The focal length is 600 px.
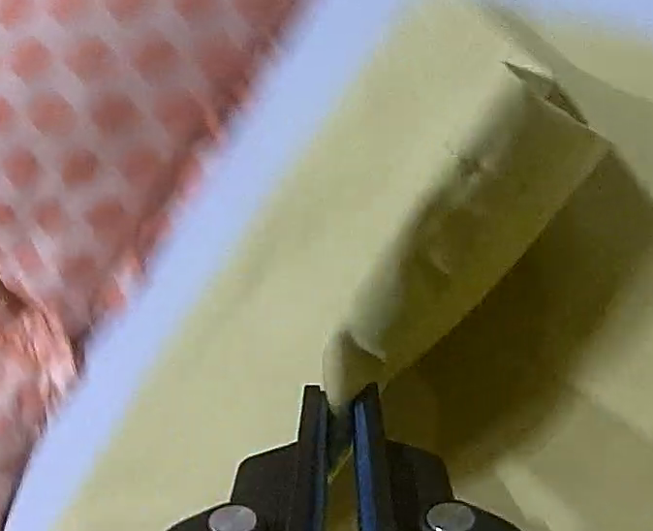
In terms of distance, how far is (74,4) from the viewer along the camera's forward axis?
29.9 centimetres

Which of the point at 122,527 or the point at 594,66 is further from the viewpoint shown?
the point at 122,527

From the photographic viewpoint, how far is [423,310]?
0.376 ft

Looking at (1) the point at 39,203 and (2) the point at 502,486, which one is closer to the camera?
(2) the point at 502,486

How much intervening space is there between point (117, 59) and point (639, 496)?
323mm

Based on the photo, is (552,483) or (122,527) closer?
(552,483)

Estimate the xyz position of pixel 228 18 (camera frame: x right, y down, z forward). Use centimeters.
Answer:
(-5.8, -14.2, 32.1)

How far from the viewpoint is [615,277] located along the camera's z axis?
0.118m

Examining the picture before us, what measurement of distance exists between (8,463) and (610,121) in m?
0.494

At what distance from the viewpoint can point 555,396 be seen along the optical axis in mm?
119

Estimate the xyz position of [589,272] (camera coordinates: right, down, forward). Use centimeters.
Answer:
(5.9, 0.2, 12.4)

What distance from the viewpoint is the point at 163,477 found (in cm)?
24.3

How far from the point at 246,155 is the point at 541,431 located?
0.236 metres

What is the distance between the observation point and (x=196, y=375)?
25.6 cm

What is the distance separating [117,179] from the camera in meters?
0.342

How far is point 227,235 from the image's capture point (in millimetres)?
288

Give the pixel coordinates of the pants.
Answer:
(479, 204)
